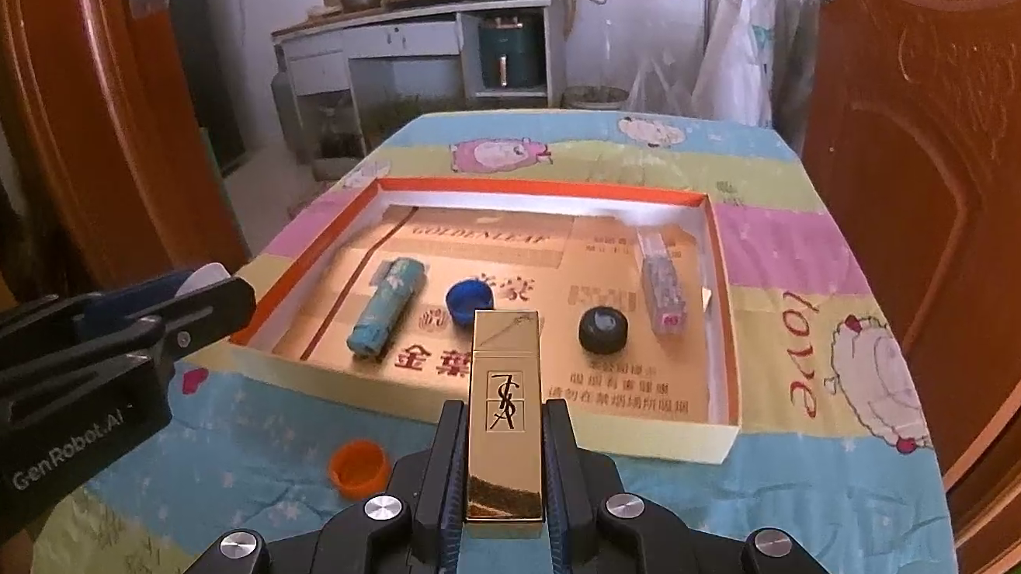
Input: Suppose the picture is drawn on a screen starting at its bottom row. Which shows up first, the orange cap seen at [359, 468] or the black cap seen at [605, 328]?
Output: The orange cap.
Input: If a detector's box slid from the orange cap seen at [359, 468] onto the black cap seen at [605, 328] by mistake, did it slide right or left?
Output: Right.
